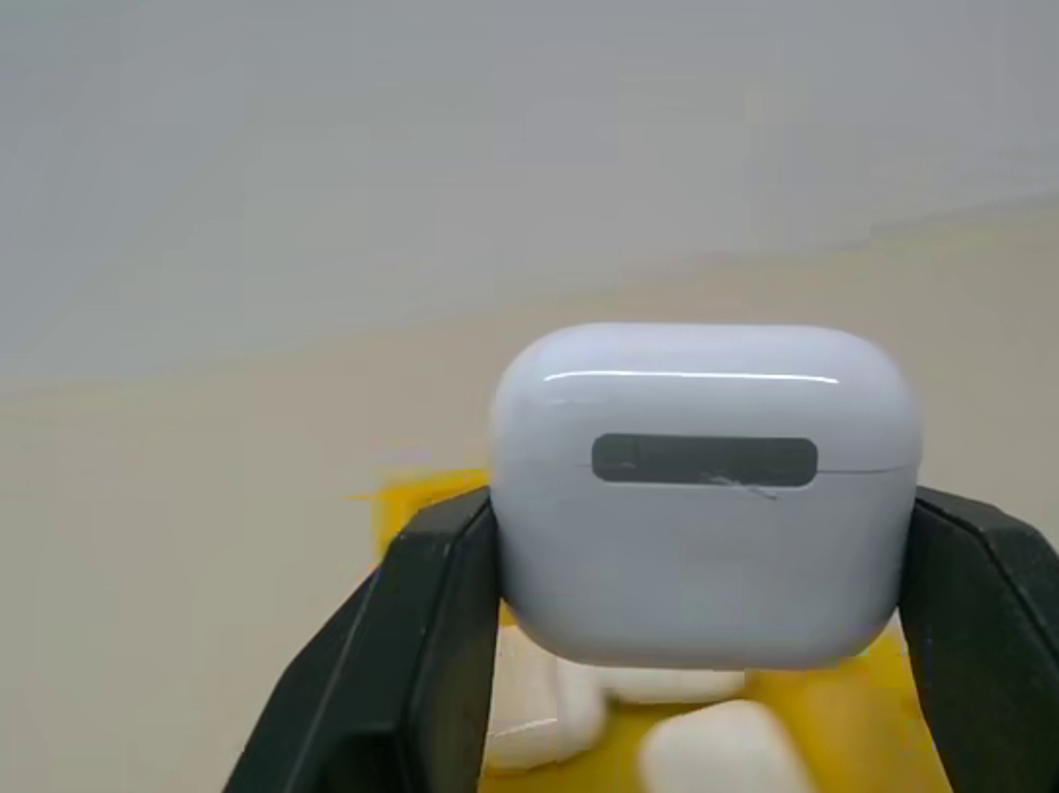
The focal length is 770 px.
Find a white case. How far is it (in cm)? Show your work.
Location: (704, 483)
Opposite edges: (493, 497), (913, 497)
Apparent size = 913 - 493 = 420 px
Real size ≈ 4.6 cm
Depth = focal length * real size / apparent size = 770 * 4.6 / 420 = 8.4 cm
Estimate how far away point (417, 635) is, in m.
0.07
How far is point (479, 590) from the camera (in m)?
0.08
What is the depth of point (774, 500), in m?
0.08
